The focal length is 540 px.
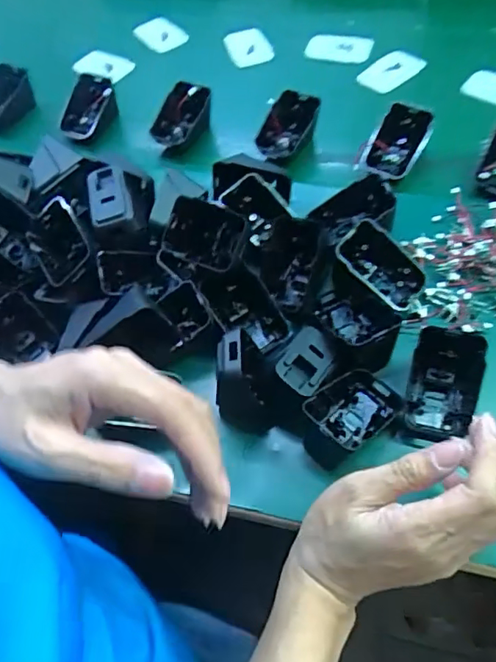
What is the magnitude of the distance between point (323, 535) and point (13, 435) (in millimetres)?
175

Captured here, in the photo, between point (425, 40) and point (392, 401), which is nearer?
point (392, 401)

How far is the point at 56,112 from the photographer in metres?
0.64

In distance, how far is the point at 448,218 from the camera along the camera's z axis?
47.1 cm

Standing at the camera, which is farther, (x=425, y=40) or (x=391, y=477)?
(x=425, y=40)

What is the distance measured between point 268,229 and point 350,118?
23.1 cm

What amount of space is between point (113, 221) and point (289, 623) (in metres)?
0.31

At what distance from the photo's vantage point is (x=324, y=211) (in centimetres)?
45.4

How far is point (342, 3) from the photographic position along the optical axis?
2.390 ft

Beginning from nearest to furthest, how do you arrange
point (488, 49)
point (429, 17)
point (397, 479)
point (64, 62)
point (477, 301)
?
point (397, 479), point (477, 301), point (488, 49), point (429, 17), point (64, 62)

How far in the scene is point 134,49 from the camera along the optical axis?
0.70 metres

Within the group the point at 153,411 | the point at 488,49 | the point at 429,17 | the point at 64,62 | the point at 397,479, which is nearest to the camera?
the point at 153,411

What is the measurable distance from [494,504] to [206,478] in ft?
0.46

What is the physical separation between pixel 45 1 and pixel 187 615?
0.86 meters

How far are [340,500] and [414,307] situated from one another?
0.574 feet

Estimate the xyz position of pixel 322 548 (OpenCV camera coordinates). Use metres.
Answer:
(0.041, 0.122, 0.301)

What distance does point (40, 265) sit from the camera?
416mm

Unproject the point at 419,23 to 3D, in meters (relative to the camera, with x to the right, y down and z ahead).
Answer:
(0.208, -0.373, 0.682)

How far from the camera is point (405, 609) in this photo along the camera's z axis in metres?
0.96

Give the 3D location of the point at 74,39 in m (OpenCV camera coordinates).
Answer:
(-0.262, -0.437, 0.814)

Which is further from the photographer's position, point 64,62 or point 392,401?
point 64,62

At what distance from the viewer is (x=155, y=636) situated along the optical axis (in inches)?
13.72

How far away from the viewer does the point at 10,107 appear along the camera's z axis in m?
0.61
